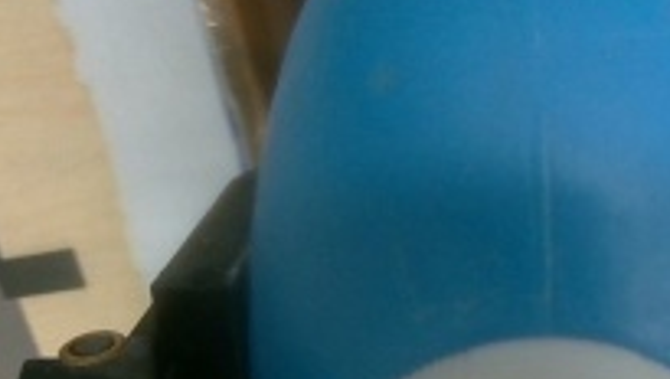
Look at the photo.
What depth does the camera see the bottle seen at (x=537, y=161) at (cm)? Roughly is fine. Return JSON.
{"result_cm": 6}
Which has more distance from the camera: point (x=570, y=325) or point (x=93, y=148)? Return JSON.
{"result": "point (x=93, y=148)"}
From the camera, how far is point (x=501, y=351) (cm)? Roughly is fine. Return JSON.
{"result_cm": 6}
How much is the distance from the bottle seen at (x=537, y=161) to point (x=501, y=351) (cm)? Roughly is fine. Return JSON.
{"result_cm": 2}
